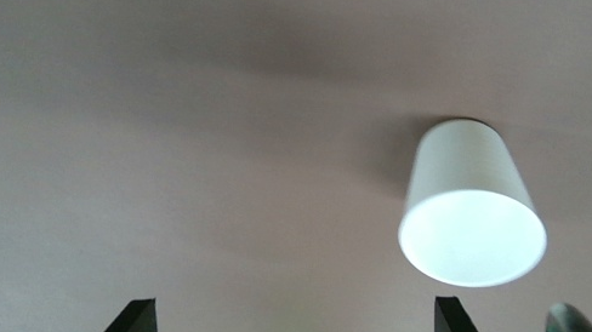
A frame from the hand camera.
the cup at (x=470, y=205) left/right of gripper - Right.
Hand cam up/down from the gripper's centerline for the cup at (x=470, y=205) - Up.
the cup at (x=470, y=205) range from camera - 241 mm.
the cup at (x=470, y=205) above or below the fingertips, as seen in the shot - Above.
